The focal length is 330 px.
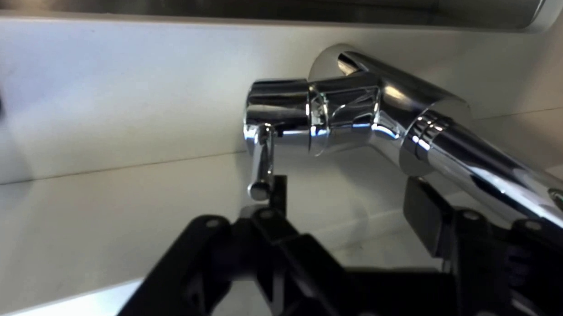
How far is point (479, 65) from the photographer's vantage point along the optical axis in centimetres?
34.4

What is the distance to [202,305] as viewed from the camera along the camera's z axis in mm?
98

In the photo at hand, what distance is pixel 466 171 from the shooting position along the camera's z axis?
0.543ft

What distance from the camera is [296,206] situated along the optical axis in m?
0.225

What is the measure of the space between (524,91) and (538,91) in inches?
1.24

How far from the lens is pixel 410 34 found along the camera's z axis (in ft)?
0.932

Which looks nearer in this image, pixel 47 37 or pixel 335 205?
pixel 47 37

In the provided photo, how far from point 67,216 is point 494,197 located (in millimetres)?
227

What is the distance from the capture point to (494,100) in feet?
1.275

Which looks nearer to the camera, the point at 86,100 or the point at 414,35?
the point at 86,100

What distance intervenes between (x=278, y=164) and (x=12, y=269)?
0.169 metres

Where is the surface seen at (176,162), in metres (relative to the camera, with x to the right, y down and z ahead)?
(-0.078, 0.003, 0.250)

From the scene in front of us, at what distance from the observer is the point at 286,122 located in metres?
0.186

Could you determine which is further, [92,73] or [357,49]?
[357,49]

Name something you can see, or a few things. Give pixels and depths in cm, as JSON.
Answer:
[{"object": "faucet handle", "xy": [262, 160], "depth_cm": 15.6}]

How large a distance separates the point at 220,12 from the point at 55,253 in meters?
0.273

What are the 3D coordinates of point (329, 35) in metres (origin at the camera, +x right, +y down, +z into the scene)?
(0.036, -0.092, 0.252)

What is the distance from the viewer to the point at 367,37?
26.7 cm
